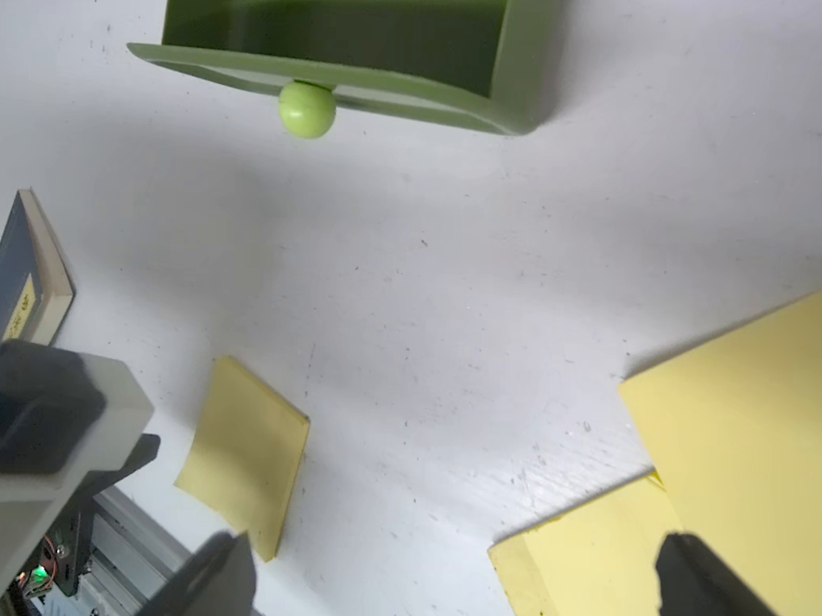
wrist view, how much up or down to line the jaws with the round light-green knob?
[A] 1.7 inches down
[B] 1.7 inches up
B
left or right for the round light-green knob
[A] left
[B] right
A
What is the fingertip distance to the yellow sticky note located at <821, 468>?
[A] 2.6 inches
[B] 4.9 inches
B
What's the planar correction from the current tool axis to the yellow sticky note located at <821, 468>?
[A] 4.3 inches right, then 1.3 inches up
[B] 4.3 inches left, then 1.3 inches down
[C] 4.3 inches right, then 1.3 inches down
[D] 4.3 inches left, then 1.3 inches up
C
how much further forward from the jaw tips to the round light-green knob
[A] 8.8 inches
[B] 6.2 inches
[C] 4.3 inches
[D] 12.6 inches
B
